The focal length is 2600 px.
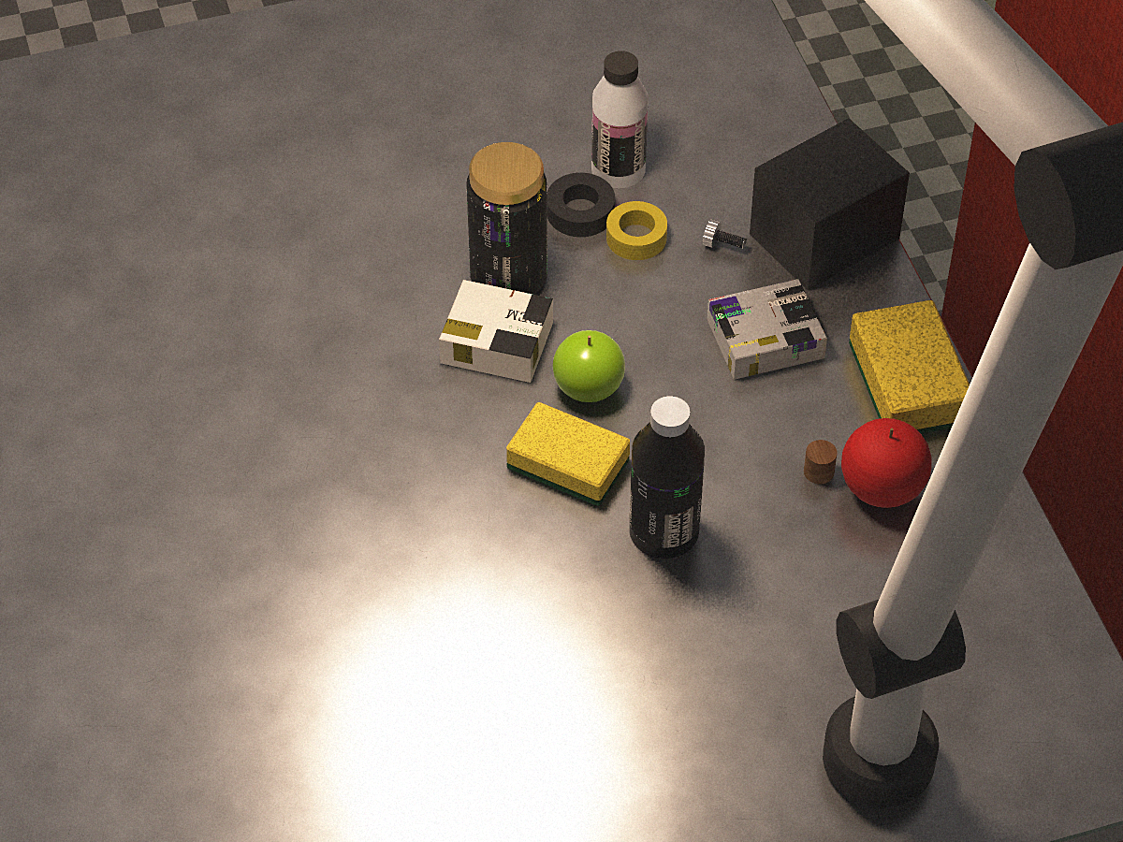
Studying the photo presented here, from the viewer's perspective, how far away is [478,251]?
2.229 m

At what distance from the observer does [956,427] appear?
157.0 cm

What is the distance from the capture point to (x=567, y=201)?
234.4 centimetres

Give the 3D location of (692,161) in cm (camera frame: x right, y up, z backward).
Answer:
(11.9, 23.7, -237.9)

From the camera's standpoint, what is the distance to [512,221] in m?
2.185

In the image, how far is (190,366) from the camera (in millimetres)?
2226

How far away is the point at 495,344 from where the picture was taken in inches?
86.53

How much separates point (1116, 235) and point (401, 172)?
1.137m

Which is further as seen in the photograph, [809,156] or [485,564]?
[809,156]

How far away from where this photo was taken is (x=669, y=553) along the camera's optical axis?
82.46 inches

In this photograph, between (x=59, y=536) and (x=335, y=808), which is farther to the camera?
(x=59, y=536)

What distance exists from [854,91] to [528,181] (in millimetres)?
1701

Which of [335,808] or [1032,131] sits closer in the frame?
[1032,131]

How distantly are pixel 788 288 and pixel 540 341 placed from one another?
0.220 m

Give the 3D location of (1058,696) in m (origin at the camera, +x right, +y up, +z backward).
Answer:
(0.385, -0.213, -2.018)

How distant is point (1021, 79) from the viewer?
1391 mm

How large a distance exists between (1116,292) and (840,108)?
3.679ft
